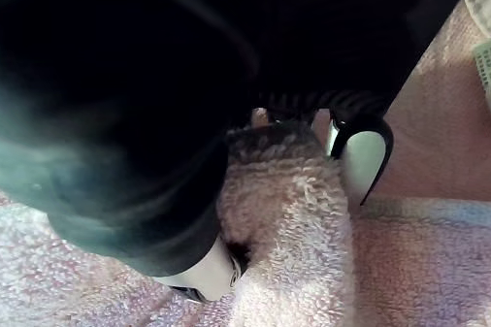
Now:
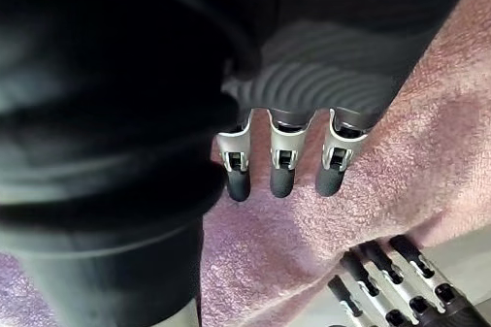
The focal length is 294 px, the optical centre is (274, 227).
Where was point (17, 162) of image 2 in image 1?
moved
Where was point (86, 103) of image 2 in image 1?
on the gripper
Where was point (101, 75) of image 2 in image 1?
on the gripper
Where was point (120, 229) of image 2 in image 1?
on the gripper
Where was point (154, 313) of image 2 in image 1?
on the gripper
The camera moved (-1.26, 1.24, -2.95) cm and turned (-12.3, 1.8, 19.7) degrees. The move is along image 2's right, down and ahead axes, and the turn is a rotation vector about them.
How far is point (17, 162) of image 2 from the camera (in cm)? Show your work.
Same point in image 1: it moved, so can't triangulate
Depth by eye: about 4.5 cm
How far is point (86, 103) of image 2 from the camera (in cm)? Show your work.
Same point in image 1: it moves with the camera, so can't triangulate
Depth by eye: about 4.1 cm
